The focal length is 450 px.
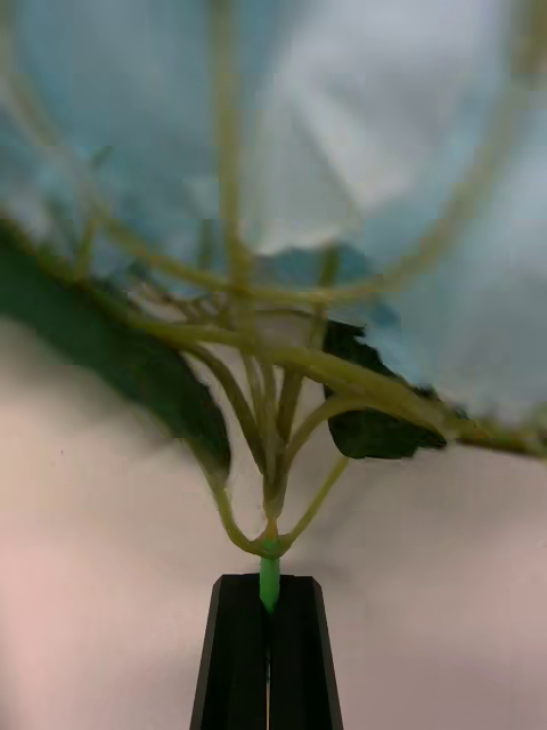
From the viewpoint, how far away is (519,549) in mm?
122

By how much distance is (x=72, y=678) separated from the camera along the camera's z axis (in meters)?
0.12

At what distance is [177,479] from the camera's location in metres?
0.12

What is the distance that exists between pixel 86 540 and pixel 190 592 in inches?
1.24

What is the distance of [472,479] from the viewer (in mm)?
121

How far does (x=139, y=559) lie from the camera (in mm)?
119

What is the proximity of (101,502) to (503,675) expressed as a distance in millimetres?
121

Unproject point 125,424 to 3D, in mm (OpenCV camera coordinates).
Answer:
(-38, 16, 118)

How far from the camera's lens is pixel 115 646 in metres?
0.12

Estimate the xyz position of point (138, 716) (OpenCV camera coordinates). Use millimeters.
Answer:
(-36, 97, 121)

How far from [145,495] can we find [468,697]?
106mm

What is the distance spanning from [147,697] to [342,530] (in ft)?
0.23

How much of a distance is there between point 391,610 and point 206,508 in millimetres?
58

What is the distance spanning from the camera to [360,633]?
122 mm

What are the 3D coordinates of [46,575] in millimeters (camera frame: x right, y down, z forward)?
(-60, 57, 119)

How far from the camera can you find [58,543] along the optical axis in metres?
0.12

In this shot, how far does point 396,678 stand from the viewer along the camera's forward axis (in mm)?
123

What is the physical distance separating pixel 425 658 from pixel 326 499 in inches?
2.12
